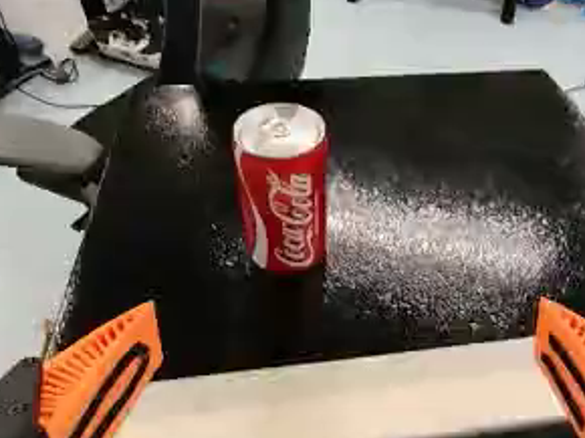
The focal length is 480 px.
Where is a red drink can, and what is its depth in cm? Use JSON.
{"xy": [279, 138], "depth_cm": 28.2}
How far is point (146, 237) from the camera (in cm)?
38.2
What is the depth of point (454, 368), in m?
0.291
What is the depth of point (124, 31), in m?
2.131
